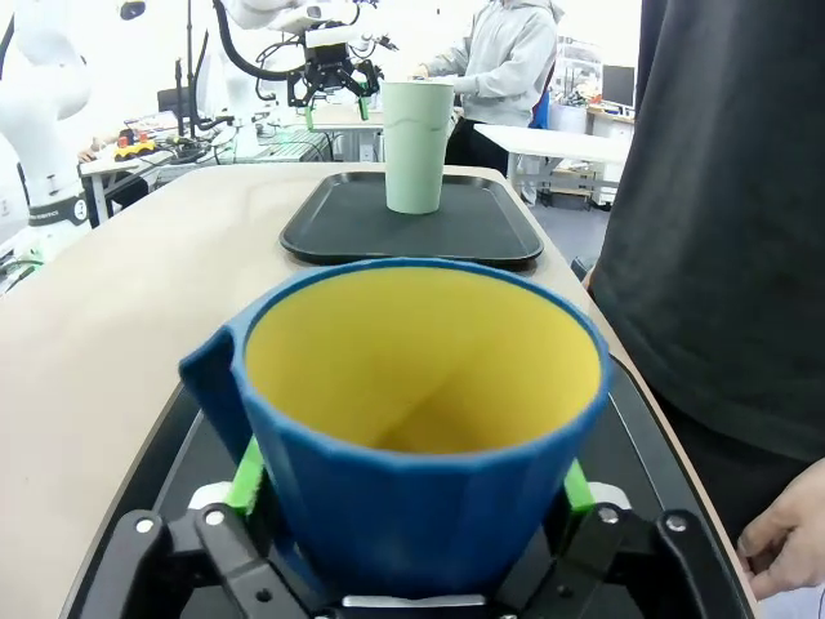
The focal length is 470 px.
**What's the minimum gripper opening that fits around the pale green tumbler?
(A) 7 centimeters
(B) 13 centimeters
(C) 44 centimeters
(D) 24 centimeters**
A

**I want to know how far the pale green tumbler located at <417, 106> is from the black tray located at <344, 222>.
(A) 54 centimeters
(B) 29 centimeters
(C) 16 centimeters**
C

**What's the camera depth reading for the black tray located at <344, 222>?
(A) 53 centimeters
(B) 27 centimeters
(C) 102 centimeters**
A

